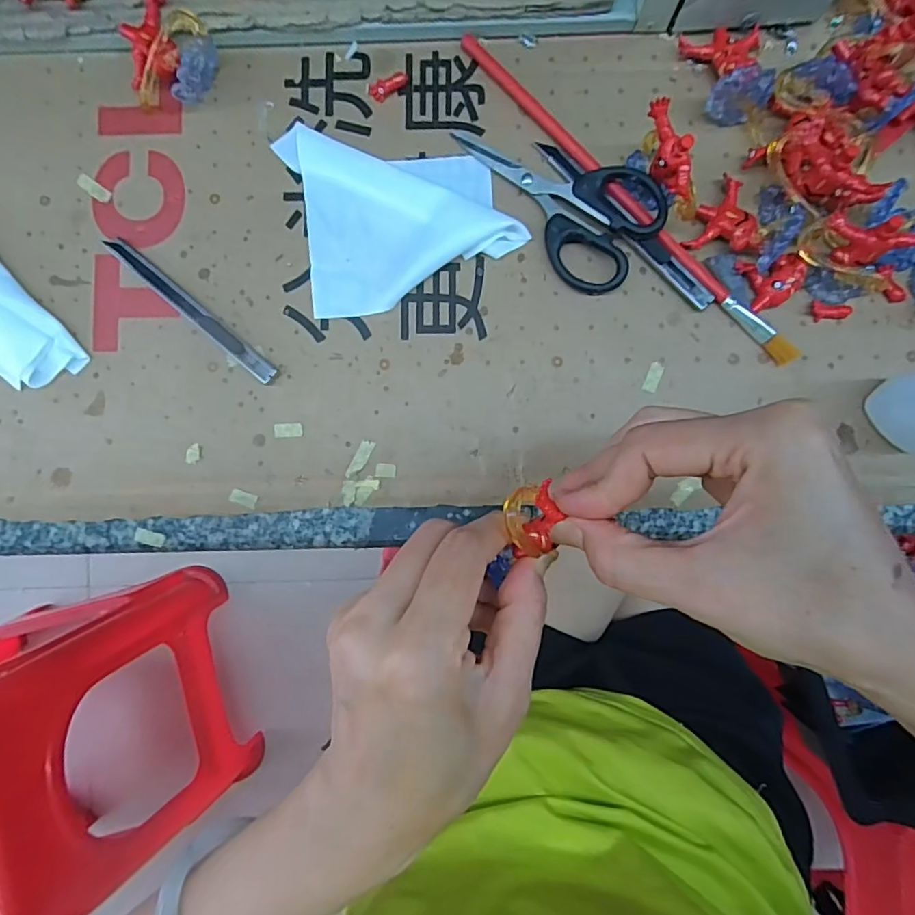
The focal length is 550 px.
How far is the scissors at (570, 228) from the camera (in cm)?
30.8
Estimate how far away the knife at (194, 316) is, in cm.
31.3
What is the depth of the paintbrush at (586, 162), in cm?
31.2
